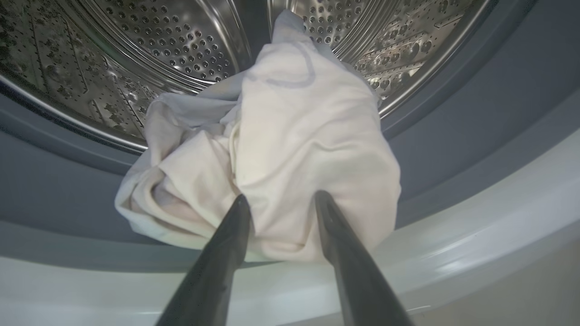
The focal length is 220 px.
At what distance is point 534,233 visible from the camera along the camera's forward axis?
0.419 feet

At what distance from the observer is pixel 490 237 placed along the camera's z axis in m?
0.134

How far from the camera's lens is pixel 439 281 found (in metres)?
0.151

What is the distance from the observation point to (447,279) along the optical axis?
149mm
